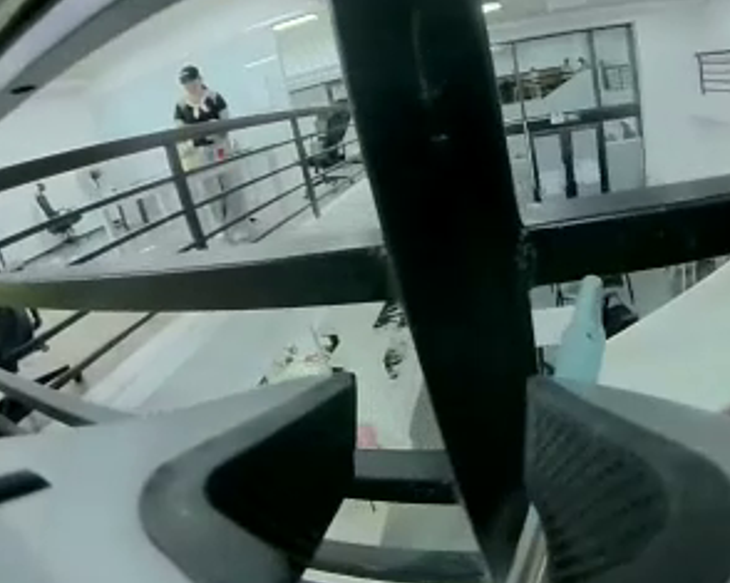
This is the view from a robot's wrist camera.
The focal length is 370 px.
Find the depth of the spot at pixel (391, 1). Tell me briefly.

Depth: 4.4 inches.

Point to a black railing post, then give the depth in inches.

(428, 147), 5.4 inches

Which one is less deep in the scene, the spot at pixel (269, 400) or the spot at pixel (450, 477)? Tell me briefly.

Going with the spot at pixel (269, 400).

